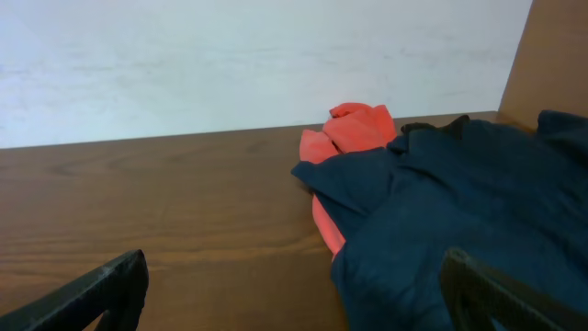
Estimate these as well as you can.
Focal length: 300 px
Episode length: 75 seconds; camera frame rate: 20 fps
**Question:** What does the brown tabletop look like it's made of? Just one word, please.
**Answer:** Wood

**Question:** Which is farther from the spot the photo was taken from, point (18,74) or point (36,194)?
**Answer:** The more distant is point (18,74).

**Question:** For this image, determine the depth of the pale wall at (230,63). Give it in centimetres.
**Answer:** I'd estimate 54.6 cm.

**Question:** Guess how far point (254,76) is from the lens. Give it in centimetres.
**Answer:** 56.2 cm, roughly.

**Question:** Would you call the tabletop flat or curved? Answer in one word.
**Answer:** Flat

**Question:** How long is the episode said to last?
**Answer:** 75 seconds

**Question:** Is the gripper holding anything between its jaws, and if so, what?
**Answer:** No, nothing

